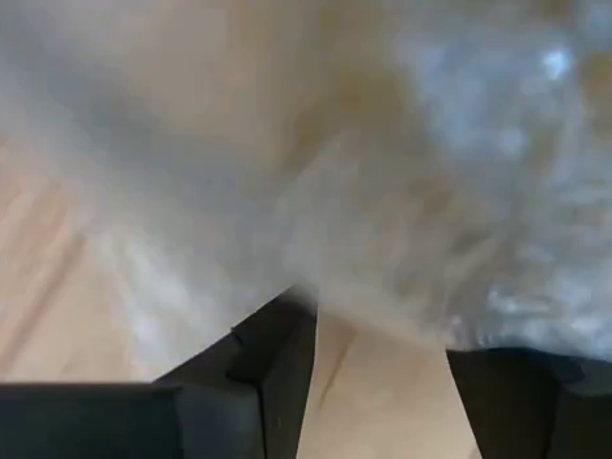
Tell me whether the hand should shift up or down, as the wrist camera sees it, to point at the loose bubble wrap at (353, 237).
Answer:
up
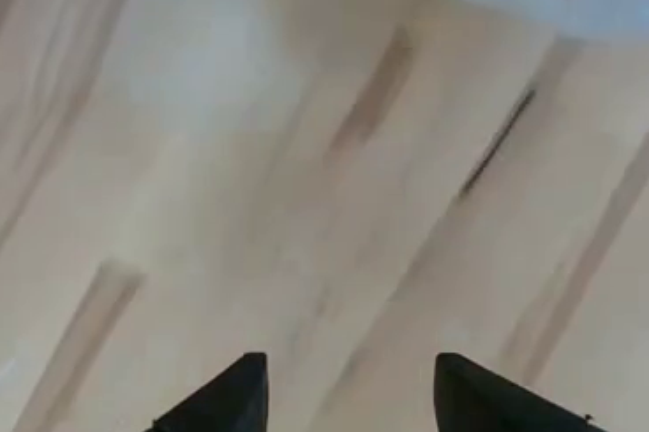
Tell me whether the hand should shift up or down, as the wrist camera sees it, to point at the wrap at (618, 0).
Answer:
up
